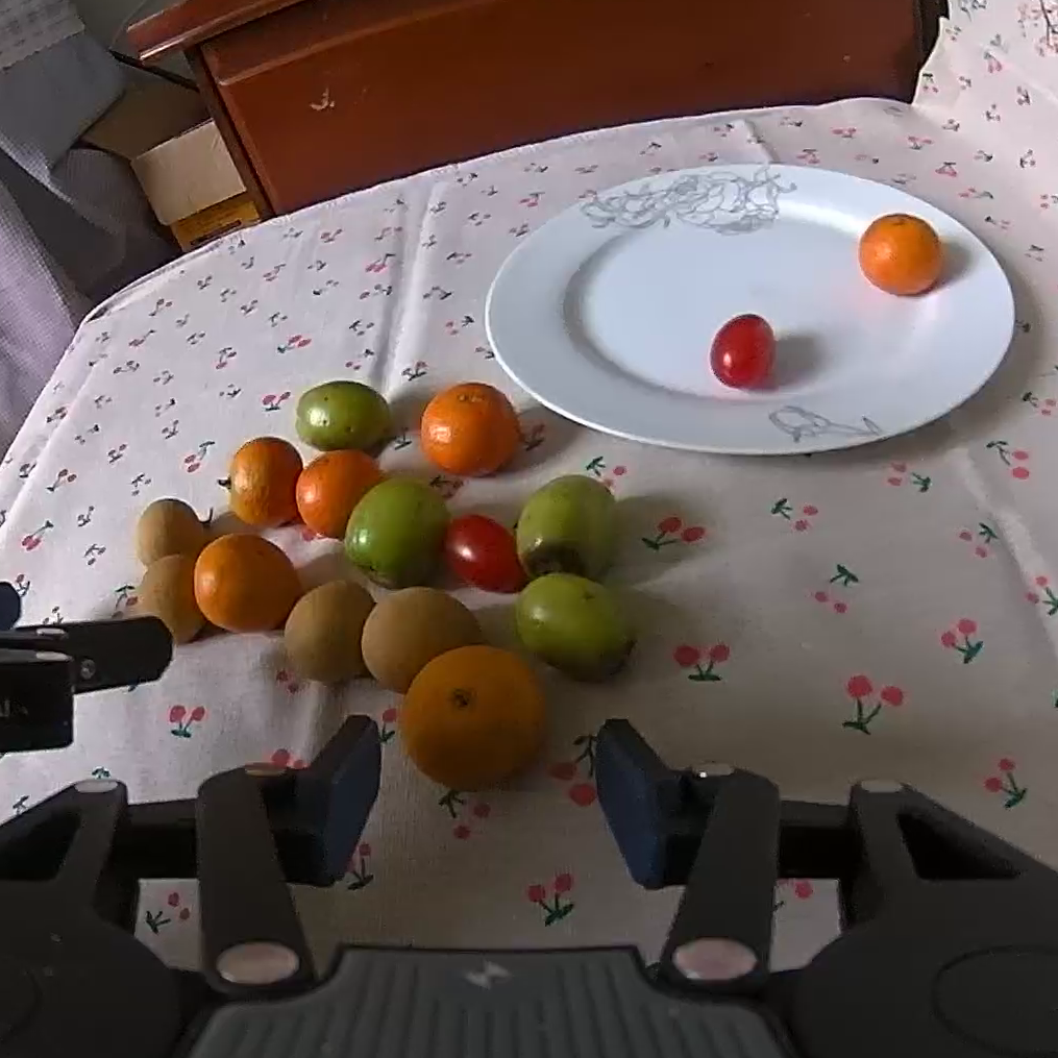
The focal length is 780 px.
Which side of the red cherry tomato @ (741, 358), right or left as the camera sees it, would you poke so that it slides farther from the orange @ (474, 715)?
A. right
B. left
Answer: B
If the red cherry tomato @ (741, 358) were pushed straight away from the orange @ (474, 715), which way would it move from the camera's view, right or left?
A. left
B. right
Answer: B
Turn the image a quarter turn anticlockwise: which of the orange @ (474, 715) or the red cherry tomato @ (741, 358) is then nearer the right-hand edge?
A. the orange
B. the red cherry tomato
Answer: A
